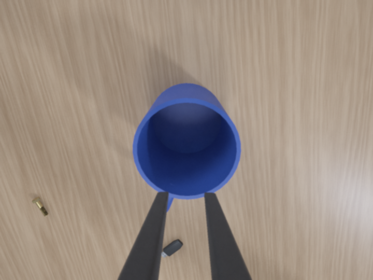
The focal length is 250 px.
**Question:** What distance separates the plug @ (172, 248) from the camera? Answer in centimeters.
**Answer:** 30.8 cm

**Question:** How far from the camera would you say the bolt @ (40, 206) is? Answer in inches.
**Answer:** 11.4 in

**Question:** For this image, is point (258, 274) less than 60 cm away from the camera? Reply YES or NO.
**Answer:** YES

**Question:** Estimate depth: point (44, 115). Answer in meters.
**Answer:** 0.262 m

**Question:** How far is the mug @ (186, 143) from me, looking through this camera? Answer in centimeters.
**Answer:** 26.7 cm

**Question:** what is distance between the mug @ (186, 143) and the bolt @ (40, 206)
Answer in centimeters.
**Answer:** 18.3 cm

